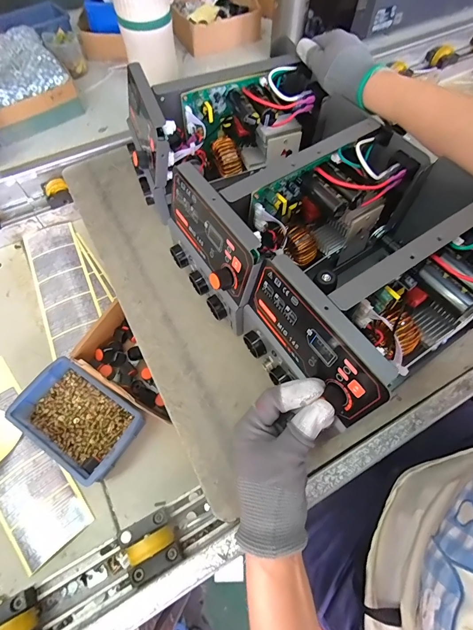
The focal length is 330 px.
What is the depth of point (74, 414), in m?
0.383
